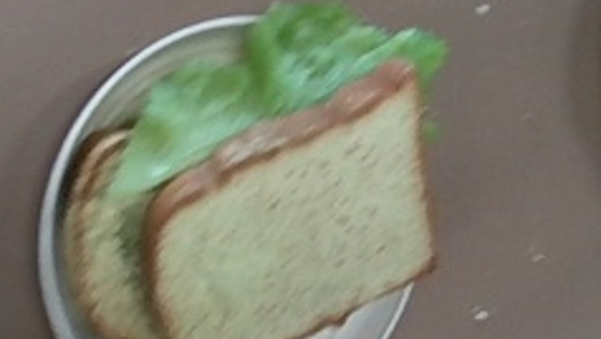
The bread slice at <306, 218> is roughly 14.3 cm across.
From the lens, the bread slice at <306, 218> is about 43.8 cm away.
